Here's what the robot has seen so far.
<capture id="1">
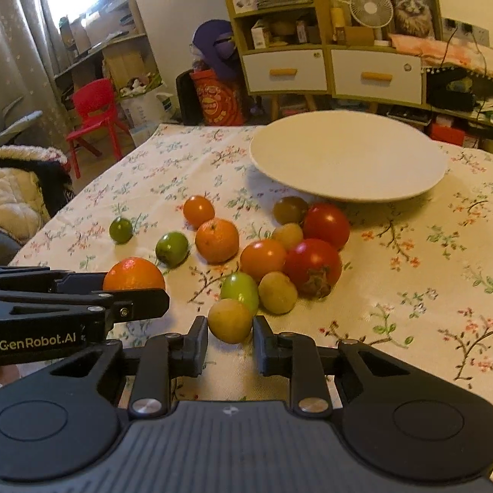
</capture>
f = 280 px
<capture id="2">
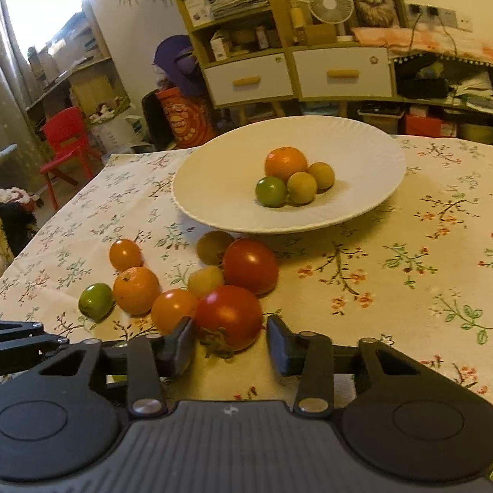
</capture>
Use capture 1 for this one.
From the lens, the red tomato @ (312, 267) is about 6.9 in away.
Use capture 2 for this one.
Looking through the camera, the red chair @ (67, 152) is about 51.7 in away.
